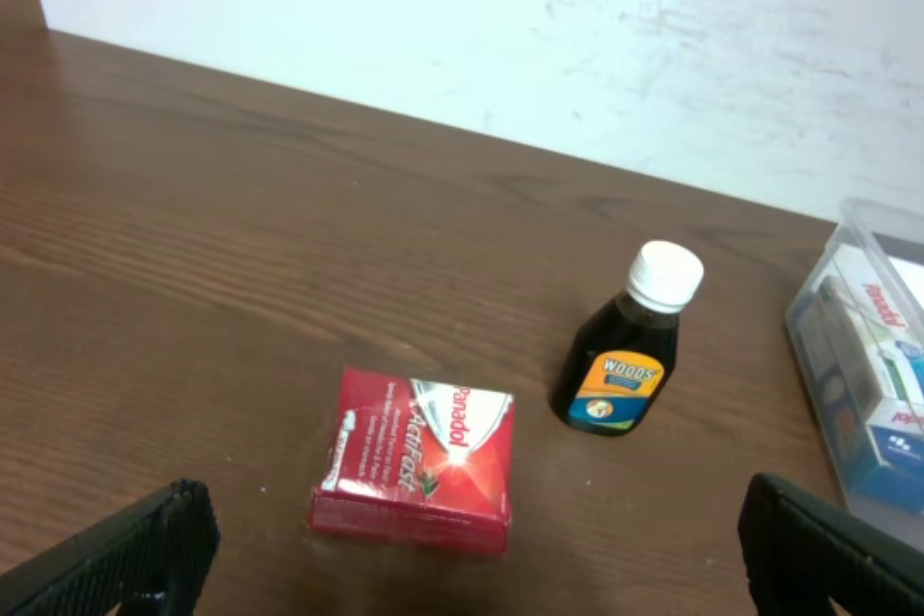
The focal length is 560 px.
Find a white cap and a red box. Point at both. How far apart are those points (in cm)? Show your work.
White cap: at (668, 267), depth ≈ 25.1 cm
Red box: at (416, 481), depth ≈ 23.3 cm
Offset in the image plane ≈ 14.4 cm
Depth offset = 25.1 - 23.3 = 1.8 cm
Total distance = √(offset in the image plane² + depth offset²) = √(14.4² + 1.8²) = 14.5 cm
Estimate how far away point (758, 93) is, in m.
0.528
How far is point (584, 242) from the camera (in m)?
0.467
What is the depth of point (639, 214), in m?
0.522
